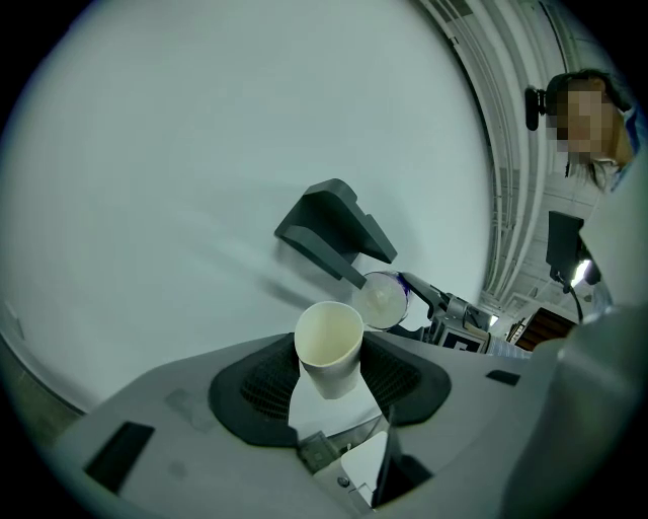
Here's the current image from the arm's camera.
what depth is point (272, 170) at The depth is 203 mm.
How far are point (224, 189) and the white paper cup near (331, 346) from each other? Estimated: 233 mm.
The black holder near (334, 228) and point (395, 389): which one is nearer to the camera? That's point (395, 389).
What's nearer the camera in this picture, point (298, 197) or point (368, 263)? The nearer one is point (298, 197).
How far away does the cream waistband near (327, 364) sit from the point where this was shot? I can't find the cream waistband in this picture.
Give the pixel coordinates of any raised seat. This photo doesn't show any raised seat.
